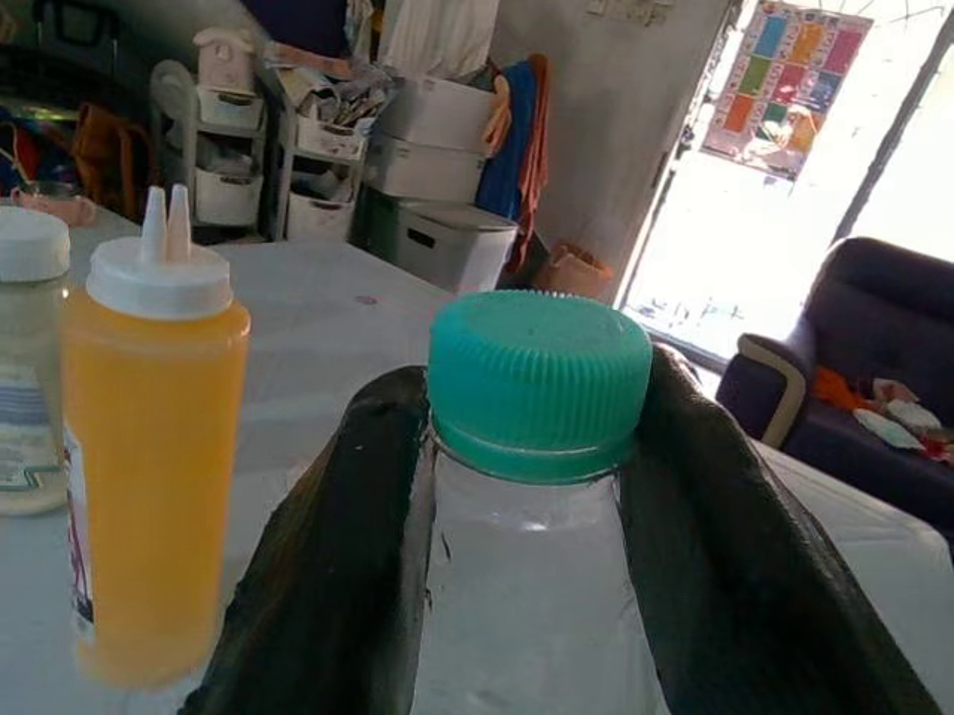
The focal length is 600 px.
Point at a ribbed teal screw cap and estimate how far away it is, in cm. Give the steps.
Pixel: (538, 376)
Edge pixels: (428, 377), (645, 397)
Apparent span = sqrt((645 - 428)^2 + (397 - 377)^2) = 218 px
Actual span ≈ 2.7 cm
Distance from the camera = focal length * actual span / apparent span = 600 * 2.7 / 218 = 7.4 cm
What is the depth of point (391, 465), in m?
0.064
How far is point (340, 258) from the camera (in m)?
0.859
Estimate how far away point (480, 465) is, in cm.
7.5
